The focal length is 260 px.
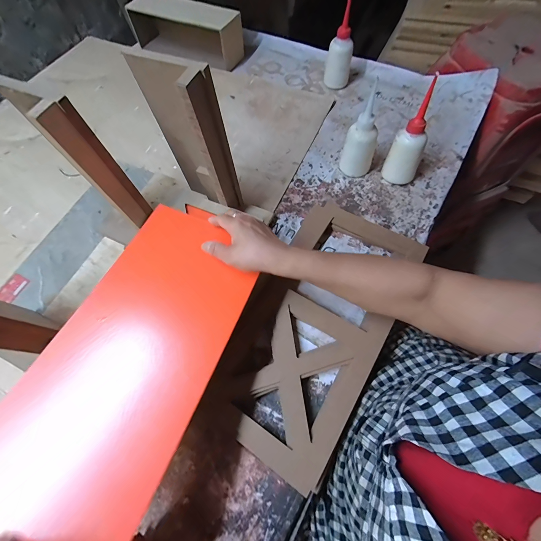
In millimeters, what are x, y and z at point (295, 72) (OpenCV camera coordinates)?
(69, -549, 730)

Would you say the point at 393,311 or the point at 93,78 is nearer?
the point at 393,311

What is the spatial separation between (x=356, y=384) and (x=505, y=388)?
0.213 m

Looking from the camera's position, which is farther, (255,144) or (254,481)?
(255,144)

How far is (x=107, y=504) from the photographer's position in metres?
0.286

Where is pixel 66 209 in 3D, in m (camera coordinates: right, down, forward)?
(-0.441, -0.131, 0.569)

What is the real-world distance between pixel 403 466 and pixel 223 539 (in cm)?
28.3

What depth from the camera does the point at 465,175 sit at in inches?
29.22

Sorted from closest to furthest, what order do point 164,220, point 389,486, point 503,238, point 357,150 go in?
point 389,486 → point 164,220 → point 357,150 → point 503,238

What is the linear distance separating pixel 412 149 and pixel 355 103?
0.904 feet

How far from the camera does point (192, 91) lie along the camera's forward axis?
29.9 centimetres

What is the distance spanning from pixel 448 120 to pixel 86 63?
99.4 cm

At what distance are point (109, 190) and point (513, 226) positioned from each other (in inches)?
66.03

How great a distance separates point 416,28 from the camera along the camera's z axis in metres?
0.805

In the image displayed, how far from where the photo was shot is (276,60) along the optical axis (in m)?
0.761

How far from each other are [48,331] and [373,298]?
17.60 inches

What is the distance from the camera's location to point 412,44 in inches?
33.47

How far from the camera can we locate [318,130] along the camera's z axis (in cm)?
63.7

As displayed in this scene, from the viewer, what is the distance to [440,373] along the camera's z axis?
0.235 m

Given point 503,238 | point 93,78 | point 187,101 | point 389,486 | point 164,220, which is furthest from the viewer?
point 503,238

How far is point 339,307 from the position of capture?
0.439 meters

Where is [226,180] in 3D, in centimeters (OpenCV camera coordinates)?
(-7.3, -15.1, 44.3)

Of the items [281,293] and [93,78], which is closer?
[281,293]
